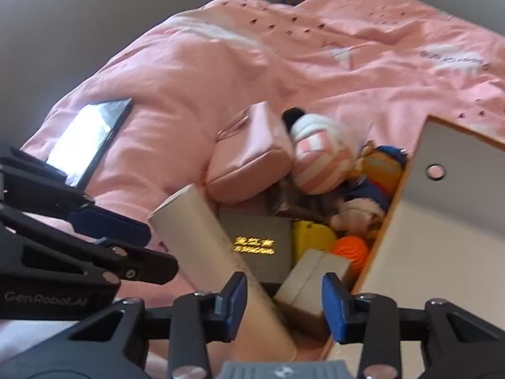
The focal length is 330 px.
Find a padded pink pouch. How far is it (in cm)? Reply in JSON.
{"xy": [253, 149], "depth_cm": 29.1}
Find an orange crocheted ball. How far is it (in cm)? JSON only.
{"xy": [352, 248], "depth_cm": 27.9}
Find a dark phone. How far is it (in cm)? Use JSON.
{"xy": [77, 153], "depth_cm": 25.4}
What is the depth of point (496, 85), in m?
0.570
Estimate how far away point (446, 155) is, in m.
0.328
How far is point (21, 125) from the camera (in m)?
0.940
